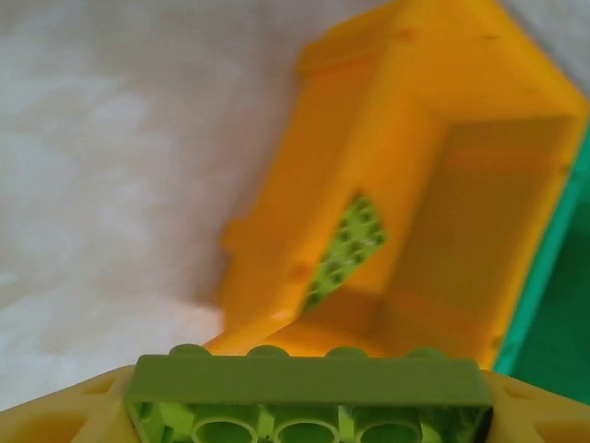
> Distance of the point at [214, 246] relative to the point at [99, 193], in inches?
Best guess: 2.2 inches.
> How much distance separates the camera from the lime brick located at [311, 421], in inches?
The camera is 3.1 inches from the lime brick located at [311, 421].
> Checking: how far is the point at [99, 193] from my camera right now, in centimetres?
Roughly 18.6 centimetres.
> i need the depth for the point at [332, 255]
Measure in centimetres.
That's 22.8 centimetres.
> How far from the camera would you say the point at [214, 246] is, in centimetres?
Its depth is about 21.3 centimetres.
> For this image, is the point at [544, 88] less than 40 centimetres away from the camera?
Yes.
